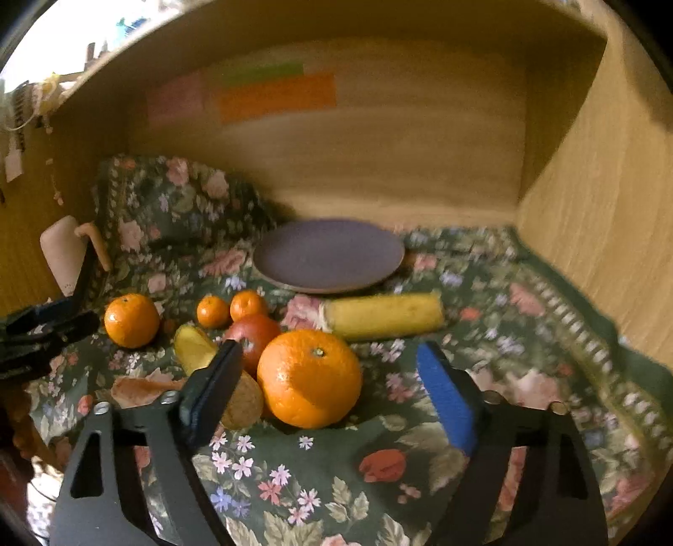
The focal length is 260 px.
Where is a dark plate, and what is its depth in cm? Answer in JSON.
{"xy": [311, 256], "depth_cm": 34.5}
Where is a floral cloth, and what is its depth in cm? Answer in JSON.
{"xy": [374, 478], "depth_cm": 11.5}
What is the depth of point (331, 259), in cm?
33.9
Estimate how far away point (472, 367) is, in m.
0.176
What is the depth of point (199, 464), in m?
0.122
